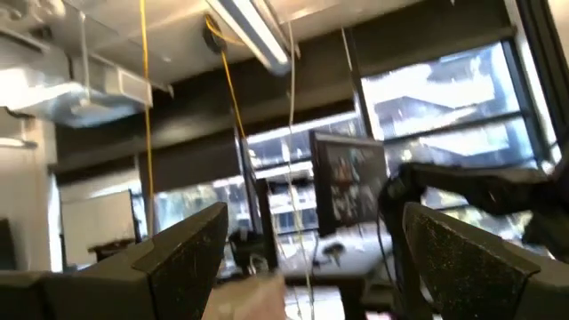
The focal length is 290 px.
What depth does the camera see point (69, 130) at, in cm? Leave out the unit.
397
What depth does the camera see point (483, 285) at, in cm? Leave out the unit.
7
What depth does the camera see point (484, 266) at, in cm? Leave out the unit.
7
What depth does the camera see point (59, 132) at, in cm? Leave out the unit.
402
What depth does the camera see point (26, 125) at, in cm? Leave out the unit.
377
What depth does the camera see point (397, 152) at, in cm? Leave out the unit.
311
